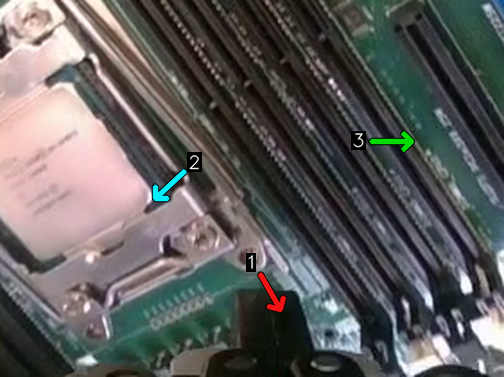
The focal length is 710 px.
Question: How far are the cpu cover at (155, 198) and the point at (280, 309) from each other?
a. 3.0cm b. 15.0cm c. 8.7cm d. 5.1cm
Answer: d. 5.1cm

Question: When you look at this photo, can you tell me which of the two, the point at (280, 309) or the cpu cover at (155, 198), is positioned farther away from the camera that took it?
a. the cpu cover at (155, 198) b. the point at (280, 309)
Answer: a. the cpu cover at (155, 198)

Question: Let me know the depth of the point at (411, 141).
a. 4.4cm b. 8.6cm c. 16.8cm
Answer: c. 16.8cm

